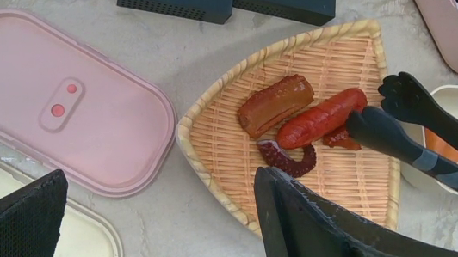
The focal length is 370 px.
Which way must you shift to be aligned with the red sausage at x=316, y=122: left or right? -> right
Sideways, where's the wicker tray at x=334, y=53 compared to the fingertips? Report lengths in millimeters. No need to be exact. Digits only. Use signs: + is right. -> +146
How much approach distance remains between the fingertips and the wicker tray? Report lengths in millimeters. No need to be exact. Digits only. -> 188
